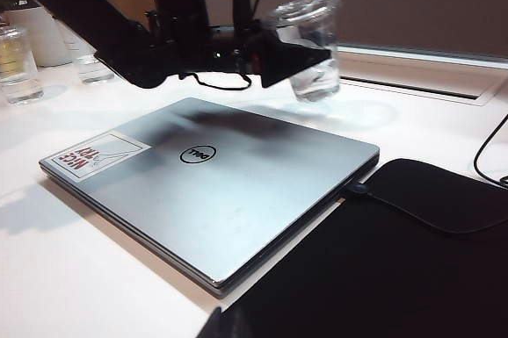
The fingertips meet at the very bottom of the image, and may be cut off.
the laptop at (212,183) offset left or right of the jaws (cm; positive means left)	+5
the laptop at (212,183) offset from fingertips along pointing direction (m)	0.26
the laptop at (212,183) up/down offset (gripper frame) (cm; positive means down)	+13
